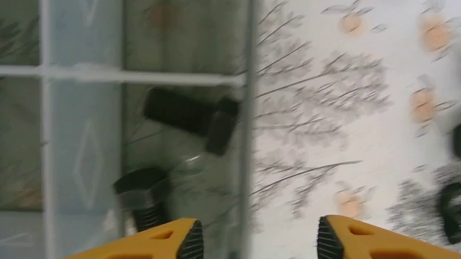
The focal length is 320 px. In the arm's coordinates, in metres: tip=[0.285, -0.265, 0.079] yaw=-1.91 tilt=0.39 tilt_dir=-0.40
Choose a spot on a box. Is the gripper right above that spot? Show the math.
Box: at (251, 38)
Where the gripper would land: (257, 174)
Offset right in the image ≈ -0.001 m
Offset up in the image ≈ 0.059 m
Image right, in the arm's axes = (cos(yaw), sin(yaw)) = (cos(-1.91), sin(-1.91)) = (-0.333, -0.943)
Image up, in the arm's axes = (-sin(yaw), cos(yaw)) = (0.943, -0.333)
Move = offset right × image right + offset up × image up = -0.001 × (-0.333, -0.943) + 0.059 × (0.943, -0.333) = (0.056, -0.019) m
Goal = tip + move = (0.285, -0.265) + (0.056, -0.019) = (0.341, -0.284) m
Distance to move = √(0.056² + (-0.019)²) = 0.059 m
Lined up (within 0.02 m)? 0.059 ≥ 0.02, so no
